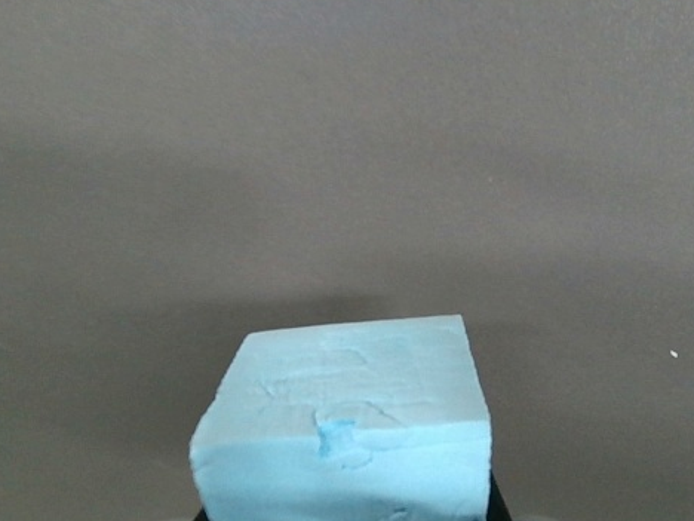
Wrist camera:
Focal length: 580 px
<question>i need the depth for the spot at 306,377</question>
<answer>5.2 inches</answer>
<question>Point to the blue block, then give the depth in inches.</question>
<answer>344,450, 4.3 inches</answer>
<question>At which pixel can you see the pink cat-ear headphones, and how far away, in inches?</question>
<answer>This photo doesn't show any pink cat-ear headphones.</answer>
